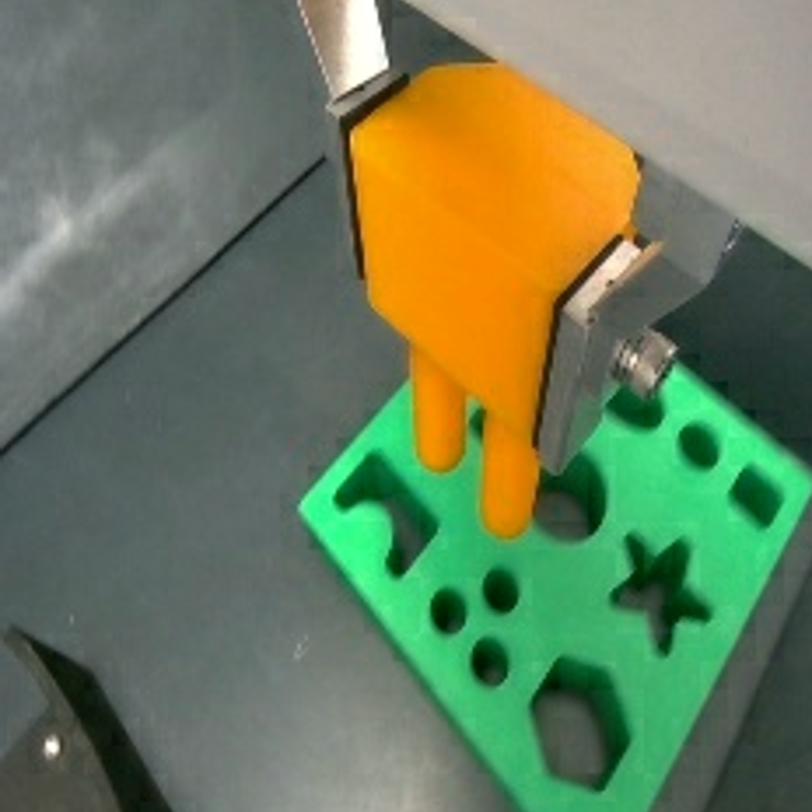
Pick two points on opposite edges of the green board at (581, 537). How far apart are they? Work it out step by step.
Real size: about 23.2 cm
Edge pixels: (445, 704), (705, 388)
Size in pixels = sqrt((705 - 445)^2 + (704 - 388)^2) = 409 px
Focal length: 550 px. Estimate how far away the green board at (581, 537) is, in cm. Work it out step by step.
Distance = focal length * real size / size in pixels = 550 * 23.2 / 409 = 31.2 cm
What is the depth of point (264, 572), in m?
0.381
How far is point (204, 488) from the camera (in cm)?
40.9
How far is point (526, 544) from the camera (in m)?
0.328
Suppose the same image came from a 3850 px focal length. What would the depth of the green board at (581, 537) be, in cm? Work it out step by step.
Distance = focal length * real size / size in pixels = 3850 * 23.2 / 409 = 218.4 cm
